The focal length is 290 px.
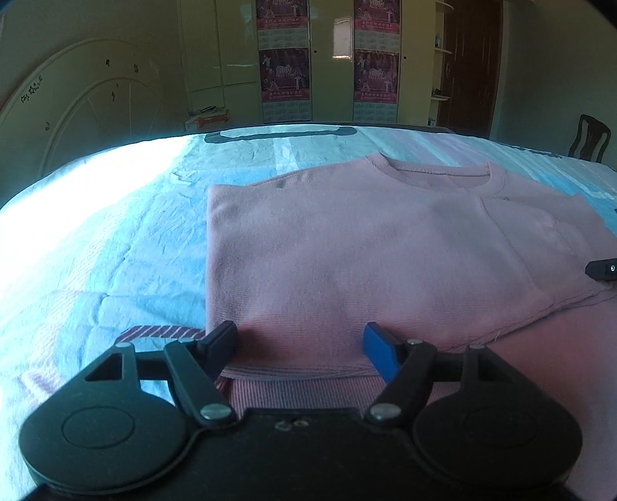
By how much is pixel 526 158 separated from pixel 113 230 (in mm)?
671

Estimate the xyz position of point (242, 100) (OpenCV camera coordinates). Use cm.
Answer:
(-48.7, -131.1, 204.3)

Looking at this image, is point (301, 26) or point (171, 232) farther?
point (301, 26)

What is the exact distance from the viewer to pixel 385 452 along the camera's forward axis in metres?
0.047

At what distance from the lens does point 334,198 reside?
265mm

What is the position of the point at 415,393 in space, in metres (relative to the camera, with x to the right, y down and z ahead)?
(0.030, 0.035, 0.067)

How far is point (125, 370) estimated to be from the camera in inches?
2.82

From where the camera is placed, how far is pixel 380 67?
193.3 centimetres

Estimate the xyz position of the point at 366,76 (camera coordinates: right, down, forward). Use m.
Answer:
(0.530, -1.543, 1.985)

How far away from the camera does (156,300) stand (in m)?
0.178

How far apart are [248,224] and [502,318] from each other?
20.5 cm

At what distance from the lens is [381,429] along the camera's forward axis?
0.178ft

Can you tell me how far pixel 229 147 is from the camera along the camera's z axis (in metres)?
0.392

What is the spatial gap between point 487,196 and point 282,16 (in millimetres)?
2274

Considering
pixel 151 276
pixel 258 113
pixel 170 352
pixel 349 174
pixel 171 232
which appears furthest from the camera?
pixel 258 113

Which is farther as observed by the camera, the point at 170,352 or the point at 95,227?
the point at 95,227

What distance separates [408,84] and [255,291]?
261.5 cm

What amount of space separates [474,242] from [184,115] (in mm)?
2250

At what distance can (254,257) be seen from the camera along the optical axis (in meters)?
0.202

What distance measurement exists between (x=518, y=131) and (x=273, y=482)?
3.740 metres

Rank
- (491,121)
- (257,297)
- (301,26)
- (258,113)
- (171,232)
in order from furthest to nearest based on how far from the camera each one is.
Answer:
(491,121), (258,113), (301,26), (171,232), (257,297)

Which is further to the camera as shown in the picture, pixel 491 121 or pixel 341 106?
pixel 491 121

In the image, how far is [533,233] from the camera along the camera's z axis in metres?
0.224
